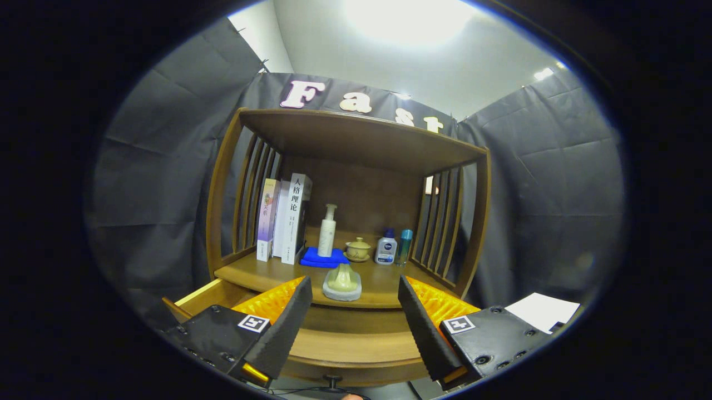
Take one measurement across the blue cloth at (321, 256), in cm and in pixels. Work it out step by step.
Real size ≈ 12.1 cm
Edge pixels: (303, 256), (347, 258)
Size in the image = sqrt((347 - 303)^2 + (258 - 256)^2) = 44 px
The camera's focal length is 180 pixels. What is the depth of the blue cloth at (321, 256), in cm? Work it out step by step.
Depth = focal length * real size / size in the image = 180 * 12.1 / 44 = 49.5 cm
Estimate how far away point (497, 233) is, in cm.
83.3
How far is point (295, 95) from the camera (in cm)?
109.7
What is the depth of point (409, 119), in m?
1.38
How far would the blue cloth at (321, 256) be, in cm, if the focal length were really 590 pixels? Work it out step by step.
Depth = focal length * real size / size in the image = 590 * 12.1 / 44 = 162.2 cm
